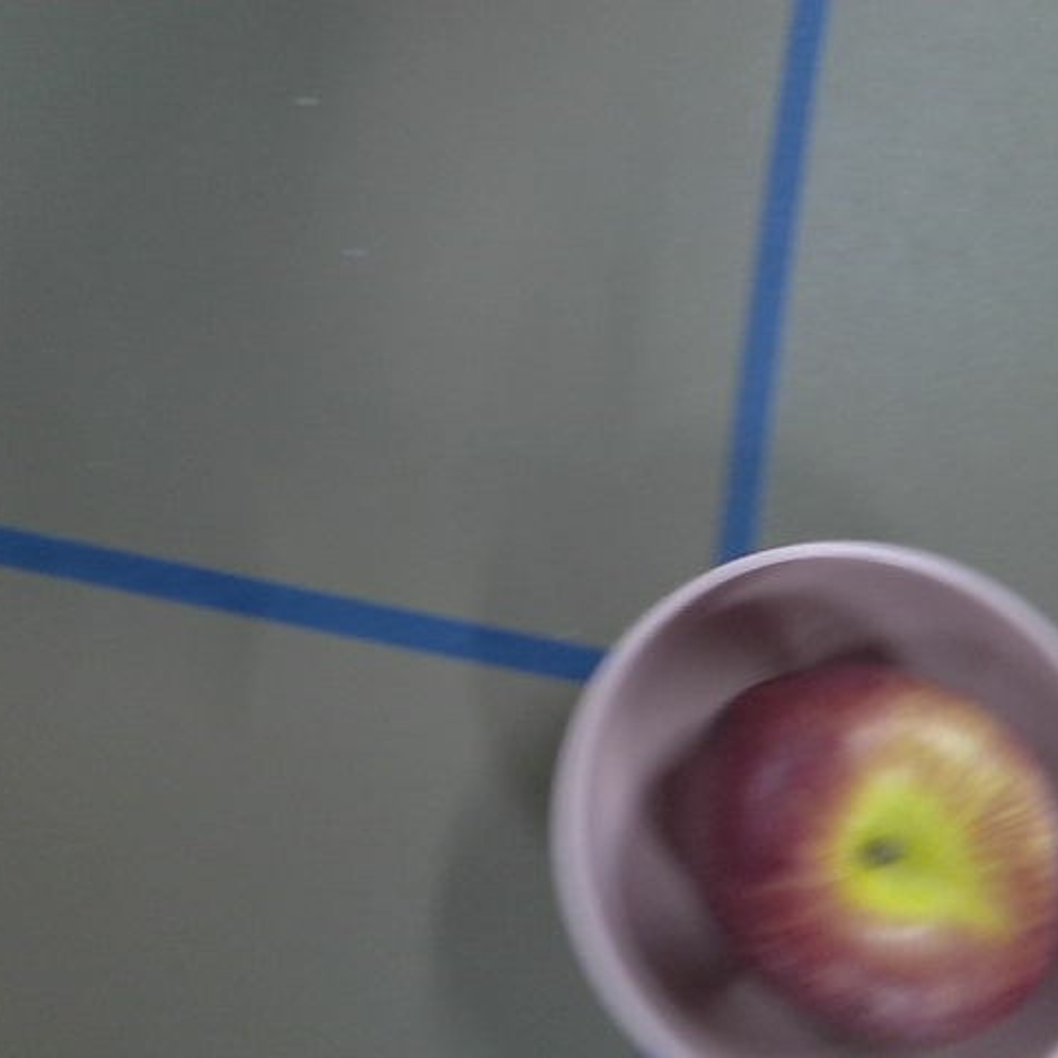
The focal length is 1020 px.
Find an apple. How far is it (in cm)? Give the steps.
Position in the image: (873, 836)
Opposite edges: (770, 981), (991, 712)
Size in pixels = √((991 - 770)² + (981 - 712)²) = 348 px
True size ≈ 7.7 cm
Depth = focal length · true size / size in pixels = 1020 · 7.7 / 348 = 22.6 cm
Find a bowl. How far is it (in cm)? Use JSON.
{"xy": [776, 611], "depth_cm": 23.7}
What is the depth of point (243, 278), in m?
0.266
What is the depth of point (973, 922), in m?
0.210
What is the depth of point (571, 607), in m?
0.262
